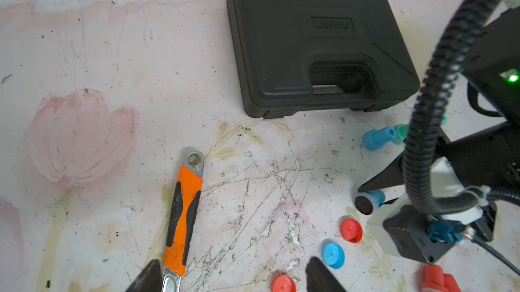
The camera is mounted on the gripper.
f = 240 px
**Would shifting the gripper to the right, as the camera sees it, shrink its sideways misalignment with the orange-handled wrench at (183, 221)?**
no

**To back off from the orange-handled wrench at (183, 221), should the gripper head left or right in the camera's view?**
right

